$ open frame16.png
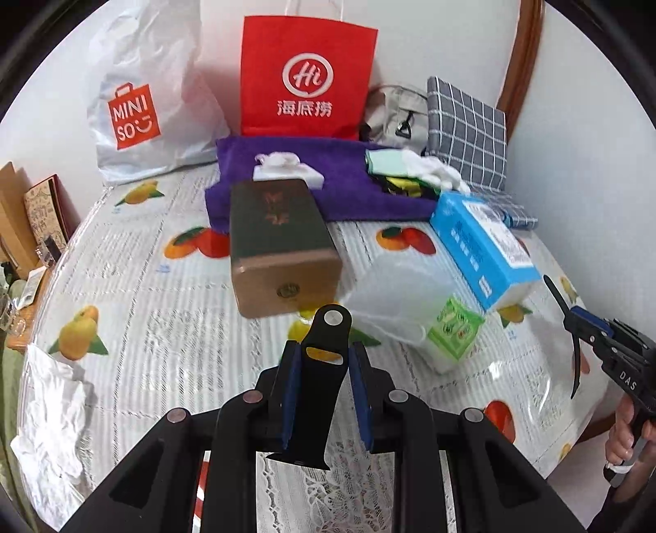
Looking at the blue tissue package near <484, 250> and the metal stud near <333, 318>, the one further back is the blue tissue package.
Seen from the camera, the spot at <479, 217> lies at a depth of 10.4 inches.
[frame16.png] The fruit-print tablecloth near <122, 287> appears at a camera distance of 7.8 inches.
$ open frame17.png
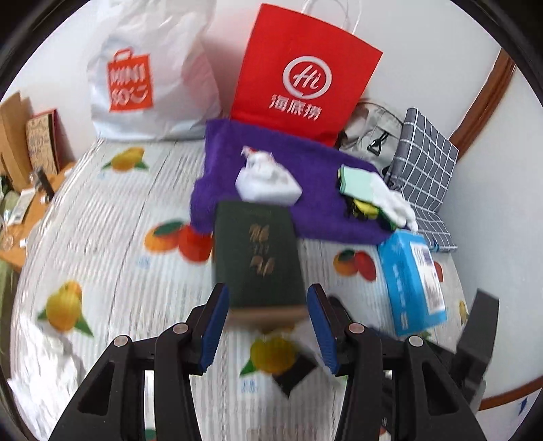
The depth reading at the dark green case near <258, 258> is 6.9 inches.
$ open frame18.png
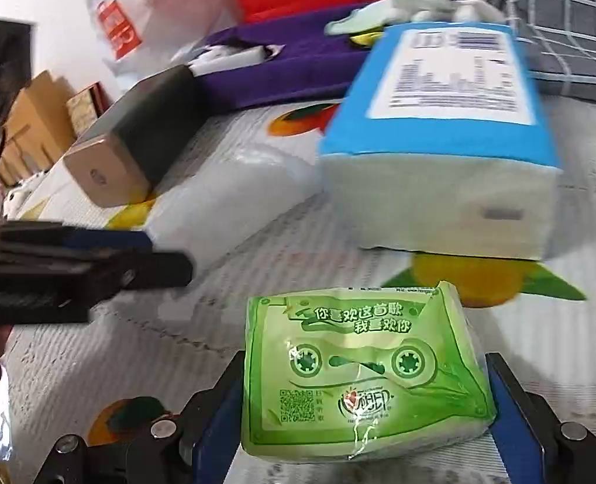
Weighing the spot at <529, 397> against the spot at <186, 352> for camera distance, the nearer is the spot at <529, 397>.
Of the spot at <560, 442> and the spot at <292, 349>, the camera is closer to the spot at <560, 442>.
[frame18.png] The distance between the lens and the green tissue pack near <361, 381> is 3.7 inches.
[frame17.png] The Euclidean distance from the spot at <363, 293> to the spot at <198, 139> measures 14.7 inches.
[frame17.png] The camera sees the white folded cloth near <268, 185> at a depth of 10.2 inches.
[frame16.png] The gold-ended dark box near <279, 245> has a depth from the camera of 6.9 inches.
